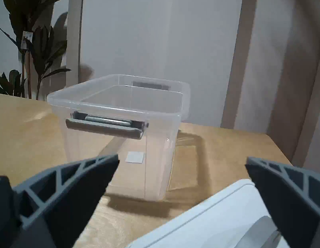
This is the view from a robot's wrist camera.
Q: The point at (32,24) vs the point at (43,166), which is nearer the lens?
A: point at (43,166)
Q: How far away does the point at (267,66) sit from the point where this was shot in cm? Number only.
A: 150
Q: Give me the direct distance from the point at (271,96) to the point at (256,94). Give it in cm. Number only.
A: 13
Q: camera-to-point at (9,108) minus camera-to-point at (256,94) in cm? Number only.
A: -91
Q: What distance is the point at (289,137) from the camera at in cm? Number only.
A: 167
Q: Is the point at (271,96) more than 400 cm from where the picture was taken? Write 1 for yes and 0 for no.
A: 0
